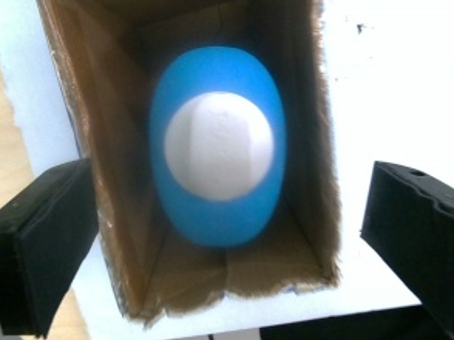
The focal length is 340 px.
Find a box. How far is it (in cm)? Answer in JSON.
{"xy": [121, 23], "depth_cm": 22.1}
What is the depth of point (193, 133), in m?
0.096
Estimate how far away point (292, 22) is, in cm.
14.3
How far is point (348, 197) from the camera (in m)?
0.296
